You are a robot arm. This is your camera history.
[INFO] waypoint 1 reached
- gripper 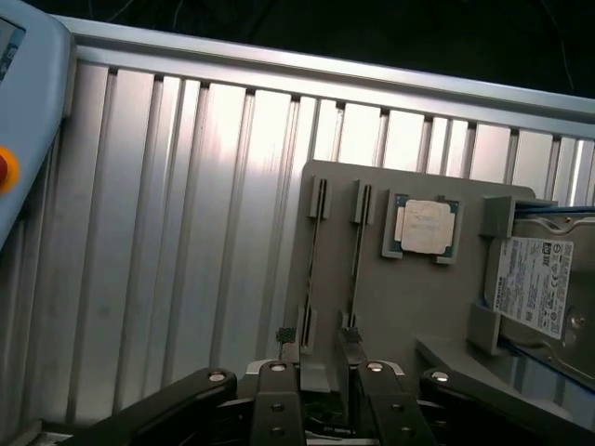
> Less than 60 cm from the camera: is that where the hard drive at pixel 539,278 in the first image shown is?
yes
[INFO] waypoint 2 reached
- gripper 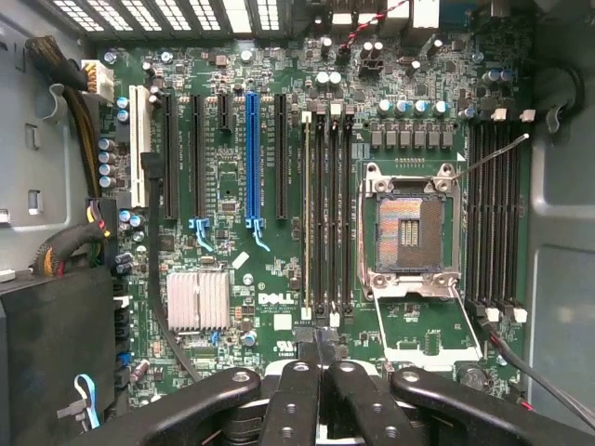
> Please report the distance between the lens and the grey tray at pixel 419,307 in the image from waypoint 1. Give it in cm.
approximately 32 cm
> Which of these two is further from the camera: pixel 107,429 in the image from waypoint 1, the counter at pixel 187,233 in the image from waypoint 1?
the counter at pixel 187,233 in the image from waypoint 1
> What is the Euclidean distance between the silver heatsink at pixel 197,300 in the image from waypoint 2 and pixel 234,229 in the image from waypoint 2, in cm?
approximately 6 cm
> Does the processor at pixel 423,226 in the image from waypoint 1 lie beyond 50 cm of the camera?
no
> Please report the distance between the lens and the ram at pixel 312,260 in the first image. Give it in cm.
approximately 31 cm
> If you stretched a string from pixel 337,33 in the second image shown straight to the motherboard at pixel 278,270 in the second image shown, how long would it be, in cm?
approximately 18 cm
